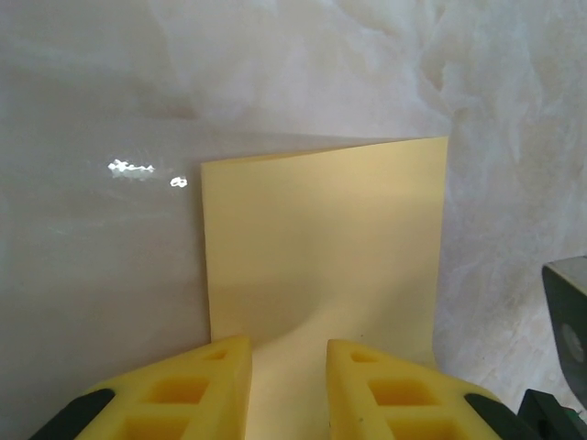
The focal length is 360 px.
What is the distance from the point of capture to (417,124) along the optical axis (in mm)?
116

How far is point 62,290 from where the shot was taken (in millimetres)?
68

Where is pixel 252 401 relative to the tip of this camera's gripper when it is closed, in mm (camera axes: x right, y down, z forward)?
(-11, 16, 7)

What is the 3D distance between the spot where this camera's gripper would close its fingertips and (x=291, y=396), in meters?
0.024

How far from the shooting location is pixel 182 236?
0.260 ft

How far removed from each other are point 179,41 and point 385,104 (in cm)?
6.2

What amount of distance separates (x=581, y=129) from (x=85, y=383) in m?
0.253

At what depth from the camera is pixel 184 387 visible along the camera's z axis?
7.1cm

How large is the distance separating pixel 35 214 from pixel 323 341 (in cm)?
8.4

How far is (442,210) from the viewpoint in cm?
13.5

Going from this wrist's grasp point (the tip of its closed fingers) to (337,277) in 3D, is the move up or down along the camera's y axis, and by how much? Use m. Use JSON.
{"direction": "up", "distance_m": 0.018}

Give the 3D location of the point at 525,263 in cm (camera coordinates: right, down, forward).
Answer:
(12.6, 2.1, 19.0)

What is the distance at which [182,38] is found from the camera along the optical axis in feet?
0.232

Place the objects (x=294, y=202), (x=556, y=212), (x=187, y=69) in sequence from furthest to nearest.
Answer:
(x=556, y=212), (x=294, y=202), (x=187, y=69)

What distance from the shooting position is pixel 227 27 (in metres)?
0.075

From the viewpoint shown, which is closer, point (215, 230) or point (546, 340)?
point (215, 230)

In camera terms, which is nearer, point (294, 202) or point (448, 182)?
point (294, 202)

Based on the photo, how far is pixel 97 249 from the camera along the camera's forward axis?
70 millimetres

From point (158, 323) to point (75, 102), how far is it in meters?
0.048

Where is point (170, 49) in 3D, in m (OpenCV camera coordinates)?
(-0.023, -0.034, 0.070)

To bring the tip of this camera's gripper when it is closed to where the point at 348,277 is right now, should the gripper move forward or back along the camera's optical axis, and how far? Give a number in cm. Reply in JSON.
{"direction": "forward", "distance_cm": 1.9}

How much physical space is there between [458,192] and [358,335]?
67mm

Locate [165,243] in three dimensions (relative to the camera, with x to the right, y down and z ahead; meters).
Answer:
(-0.026, 0.004, 0.077)

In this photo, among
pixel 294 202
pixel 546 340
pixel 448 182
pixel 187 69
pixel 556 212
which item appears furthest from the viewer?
pixel 546 340

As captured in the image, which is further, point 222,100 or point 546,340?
point 546,340

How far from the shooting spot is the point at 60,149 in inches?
2.48

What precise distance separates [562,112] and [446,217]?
0.102 metres
